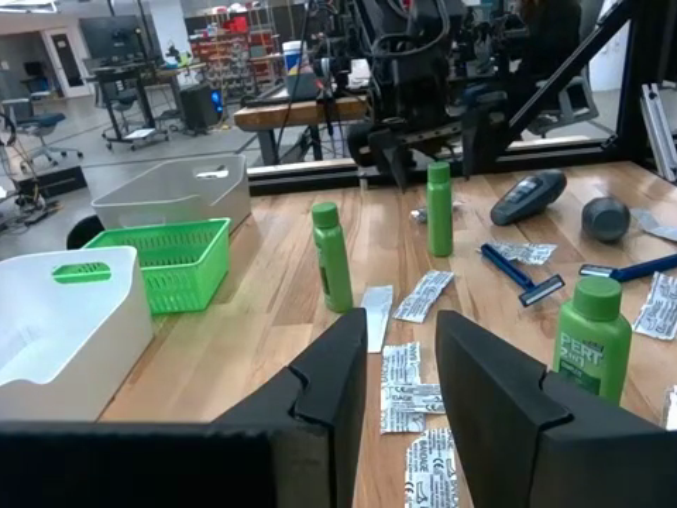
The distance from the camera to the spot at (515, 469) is 6.4 centimeters.
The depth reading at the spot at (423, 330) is 38.0 centimeters.
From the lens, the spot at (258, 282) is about 49.3 centimeters away.
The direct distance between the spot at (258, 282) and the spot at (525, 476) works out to 44.6 centimeters.
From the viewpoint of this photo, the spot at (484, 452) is 7.5 centimeters away.
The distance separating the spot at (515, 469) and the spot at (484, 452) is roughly 1.2 centimeters.
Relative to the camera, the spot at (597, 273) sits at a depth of 41.2 centimeters.
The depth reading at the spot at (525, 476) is 6.1 centimeters.
